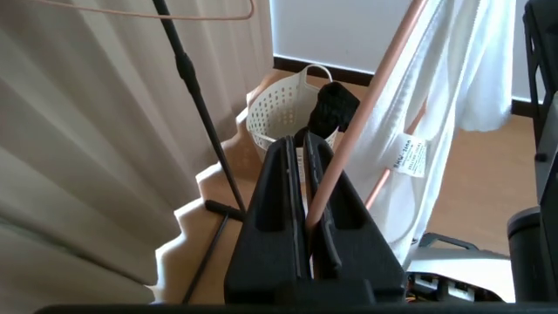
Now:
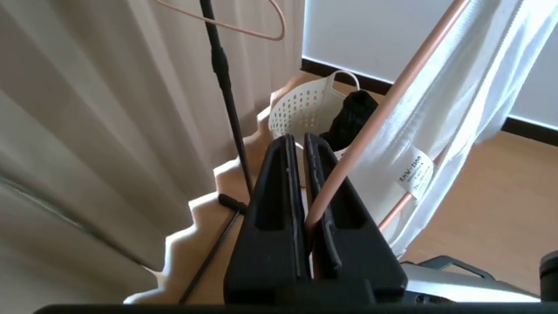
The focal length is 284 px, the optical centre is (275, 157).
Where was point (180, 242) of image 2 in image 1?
[170, 254]
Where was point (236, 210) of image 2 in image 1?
[225, 215]
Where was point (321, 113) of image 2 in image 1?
[298, 109]
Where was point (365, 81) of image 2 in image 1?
[337, 72]
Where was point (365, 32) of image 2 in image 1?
[332, 25]
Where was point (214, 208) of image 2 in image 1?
[201, 215]
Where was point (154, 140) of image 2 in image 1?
[131, 154]
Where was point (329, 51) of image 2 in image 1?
[299, 47]
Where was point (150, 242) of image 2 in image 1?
[140, 257]
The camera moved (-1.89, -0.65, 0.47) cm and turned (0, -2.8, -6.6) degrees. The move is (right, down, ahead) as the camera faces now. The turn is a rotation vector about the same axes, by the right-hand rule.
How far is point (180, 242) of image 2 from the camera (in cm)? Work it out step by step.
Same point in image 1: (170, 254)
Lens distortion: small
With the camera's turn undone = (170, 254) rotated by (0, 2.8, 6.6) degrees = (175, 241)
Shift in x = 175 − 180 = -5 px, too small to triangulate
Estimated depth ≈ 120.5 cm
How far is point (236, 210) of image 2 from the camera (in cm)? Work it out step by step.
Same point in image 1: (225, 215)
Lens distortion: small
With the camera's turn undone = (225, 215) rotated by (0, 2.8, 6.6) degrees = (233, 209)
Shift in x = 233 − 236 = -3 px, too small to triangulate
Estimated depth ≈ 125.8 cm
